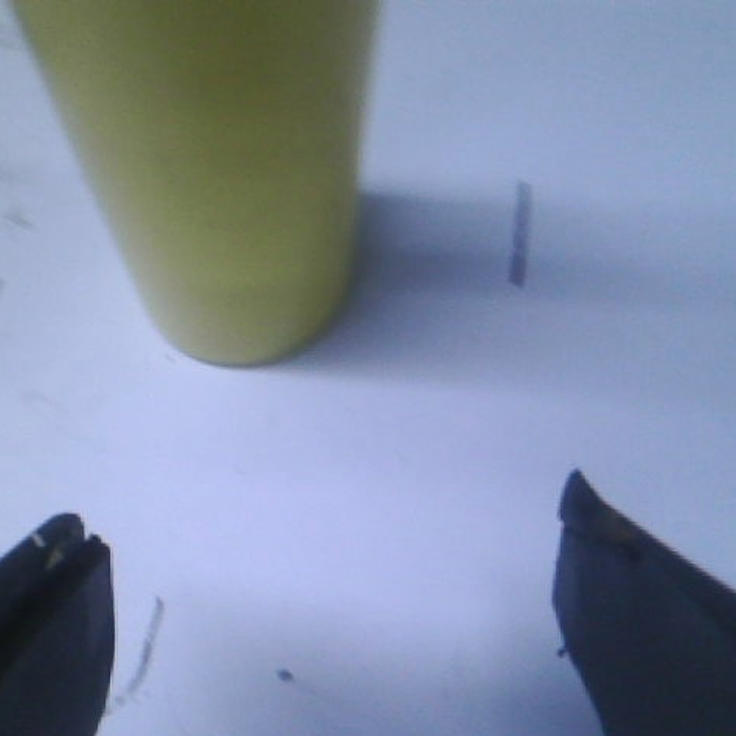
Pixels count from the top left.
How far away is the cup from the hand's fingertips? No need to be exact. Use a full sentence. The Euclidean distance from the gripper fingertips to the cup is 75 mm.
